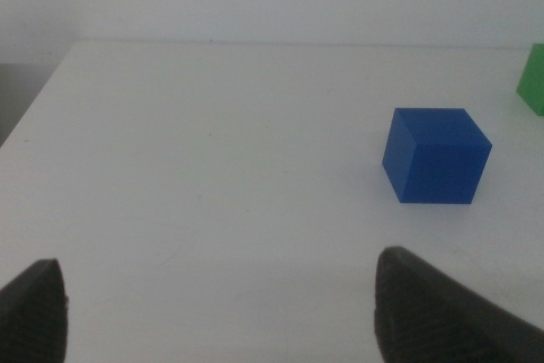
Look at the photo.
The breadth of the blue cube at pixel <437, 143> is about 7.1 centimeters.
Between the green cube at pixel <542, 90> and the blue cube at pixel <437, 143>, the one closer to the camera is the blue cube.
